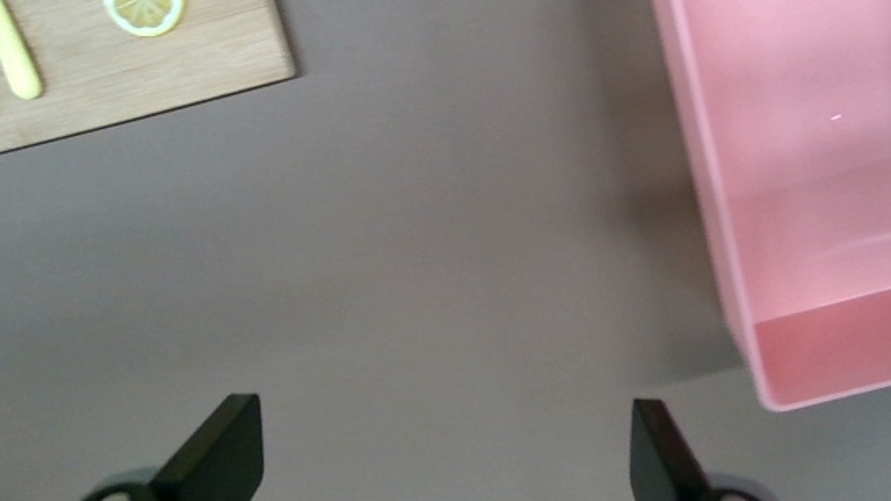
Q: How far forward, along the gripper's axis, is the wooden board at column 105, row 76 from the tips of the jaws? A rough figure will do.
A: 13 in
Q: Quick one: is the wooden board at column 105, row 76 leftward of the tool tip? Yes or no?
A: Yes
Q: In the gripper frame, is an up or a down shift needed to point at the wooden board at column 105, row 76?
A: Up
